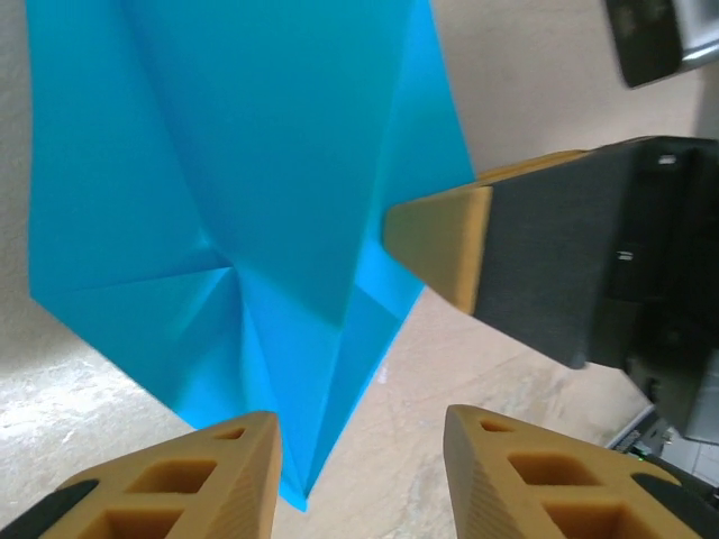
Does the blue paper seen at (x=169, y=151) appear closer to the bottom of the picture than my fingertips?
No.
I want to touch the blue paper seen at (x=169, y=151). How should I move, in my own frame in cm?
4.7 centimetres to the left, 5.0 centimetres up and 4.1 centimetres forward, gripper frame.
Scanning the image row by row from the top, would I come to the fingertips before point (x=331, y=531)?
Yes.
